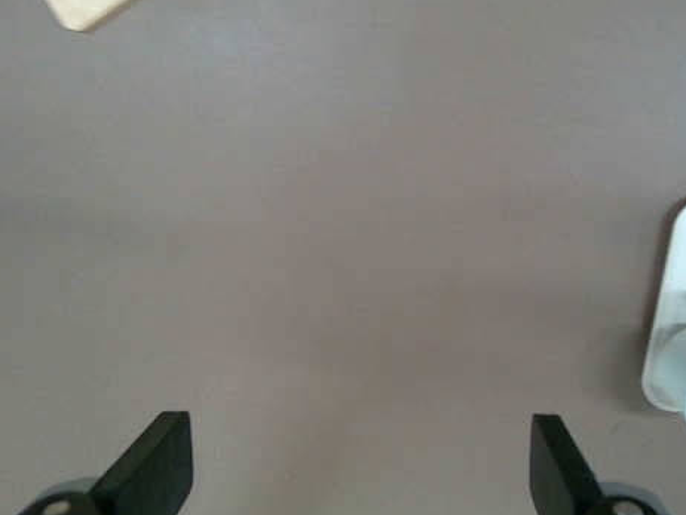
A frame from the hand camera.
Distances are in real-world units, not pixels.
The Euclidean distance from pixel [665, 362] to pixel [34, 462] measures 69.3 centimetres.
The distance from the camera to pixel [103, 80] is 57.9 centimetres.
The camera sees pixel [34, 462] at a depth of 69.6 centimetres.
